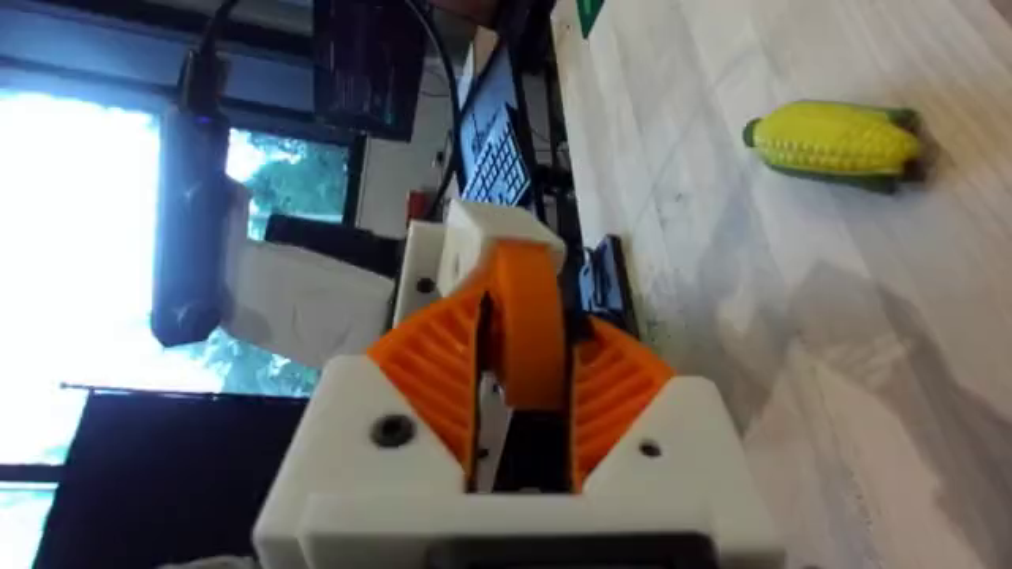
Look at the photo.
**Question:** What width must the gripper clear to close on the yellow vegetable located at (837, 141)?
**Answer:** About 1.3 in

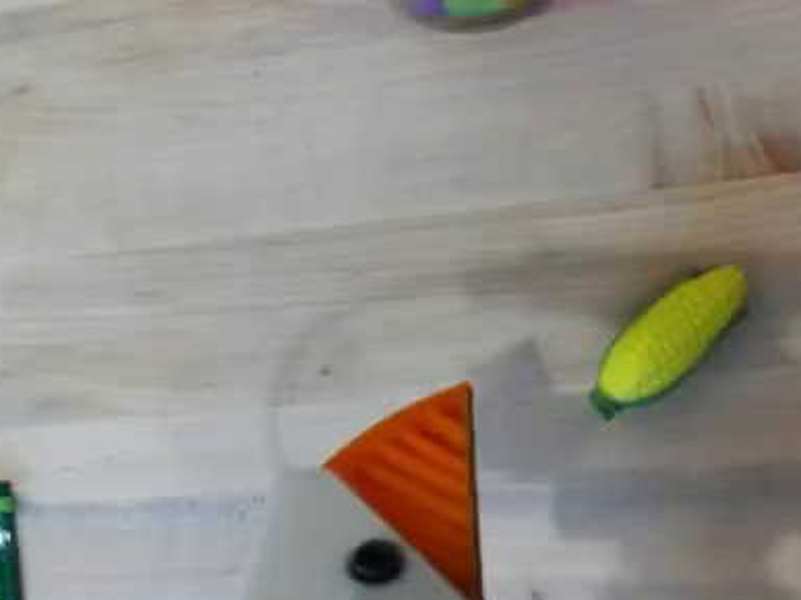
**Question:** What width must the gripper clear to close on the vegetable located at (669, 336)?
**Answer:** About 1.4 in

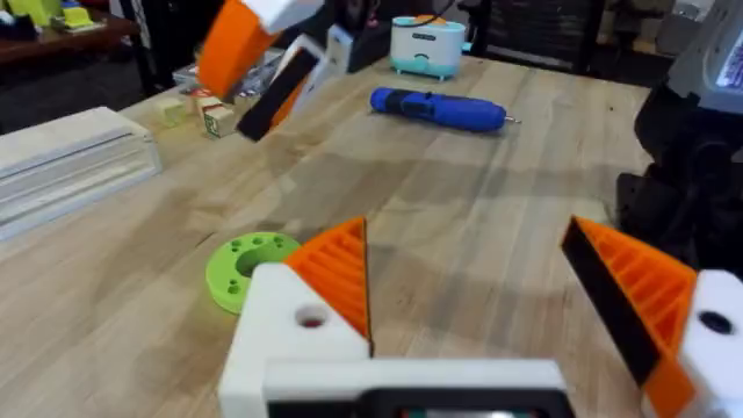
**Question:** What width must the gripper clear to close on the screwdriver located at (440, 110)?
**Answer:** About 1.7 in

